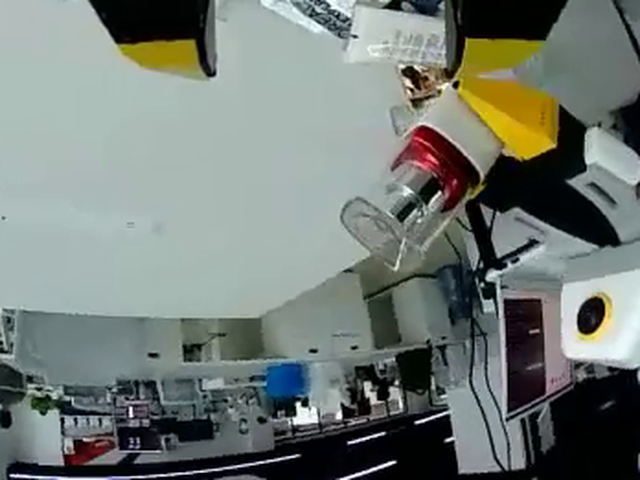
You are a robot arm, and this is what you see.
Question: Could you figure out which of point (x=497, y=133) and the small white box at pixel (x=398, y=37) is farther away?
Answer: small white box at pixel (x=398, y=37)

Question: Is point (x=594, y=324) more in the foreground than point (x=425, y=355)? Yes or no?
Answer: Yes.

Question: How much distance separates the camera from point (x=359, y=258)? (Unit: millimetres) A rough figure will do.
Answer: 804

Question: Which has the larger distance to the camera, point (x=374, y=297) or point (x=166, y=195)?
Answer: point (x=374, y=297)

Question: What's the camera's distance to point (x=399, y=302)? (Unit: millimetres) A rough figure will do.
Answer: 3858

